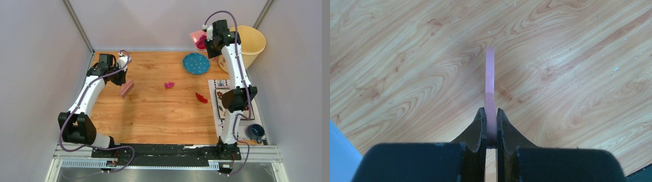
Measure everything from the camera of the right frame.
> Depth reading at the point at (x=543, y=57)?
That's 29.8 centimetres.
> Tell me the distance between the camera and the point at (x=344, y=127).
I'd say 33.0 centimetres.
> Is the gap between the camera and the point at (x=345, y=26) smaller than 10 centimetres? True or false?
False
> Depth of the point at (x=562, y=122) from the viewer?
Roughly 31.9 centimetres.
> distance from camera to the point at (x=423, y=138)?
I'd estimate 33.1 centimetres.
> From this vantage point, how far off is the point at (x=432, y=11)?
Depth: 28.8 centimetres.
